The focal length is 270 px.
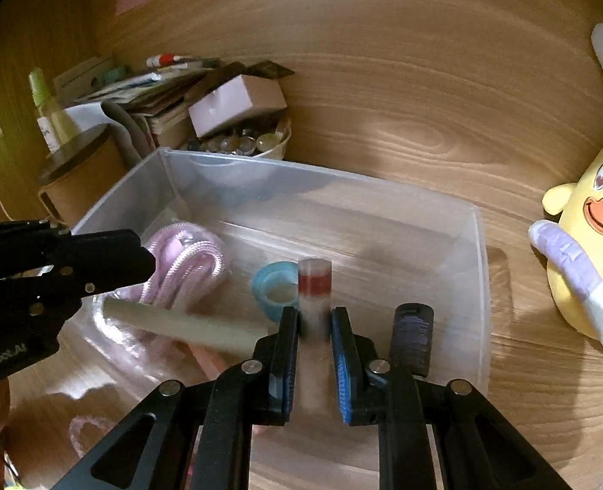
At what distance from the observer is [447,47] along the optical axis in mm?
155

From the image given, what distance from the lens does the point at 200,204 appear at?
238 millimetres

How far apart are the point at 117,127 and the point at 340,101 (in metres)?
0.218

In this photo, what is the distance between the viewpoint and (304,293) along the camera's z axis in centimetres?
12.2

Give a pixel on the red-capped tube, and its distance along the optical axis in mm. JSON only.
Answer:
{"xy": [313, 291], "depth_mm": 121}

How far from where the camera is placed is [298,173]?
0.170m

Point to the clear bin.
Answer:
(479,266)

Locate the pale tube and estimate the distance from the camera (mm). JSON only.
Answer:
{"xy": [178, 321], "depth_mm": 132}

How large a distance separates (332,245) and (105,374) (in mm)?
215

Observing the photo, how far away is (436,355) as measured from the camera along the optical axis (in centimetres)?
13.2

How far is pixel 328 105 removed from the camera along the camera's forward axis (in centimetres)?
24.6

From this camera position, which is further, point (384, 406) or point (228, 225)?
point (228, 225)

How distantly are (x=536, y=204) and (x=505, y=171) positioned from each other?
61 mm

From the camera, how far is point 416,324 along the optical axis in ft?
0.454

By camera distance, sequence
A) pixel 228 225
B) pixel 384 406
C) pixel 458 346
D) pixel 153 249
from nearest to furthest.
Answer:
pixel 384 406
pixel 458 346
pixel 153 249
pixel 228 225

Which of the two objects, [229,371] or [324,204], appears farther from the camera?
[324,204]

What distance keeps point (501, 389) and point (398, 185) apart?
161mm

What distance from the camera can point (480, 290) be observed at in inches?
3.98

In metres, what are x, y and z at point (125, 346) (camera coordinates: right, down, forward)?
(-0.118, 0.066, 0.139)

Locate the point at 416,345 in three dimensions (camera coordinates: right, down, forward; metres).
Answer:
(0.065, 0.056, 0.132)
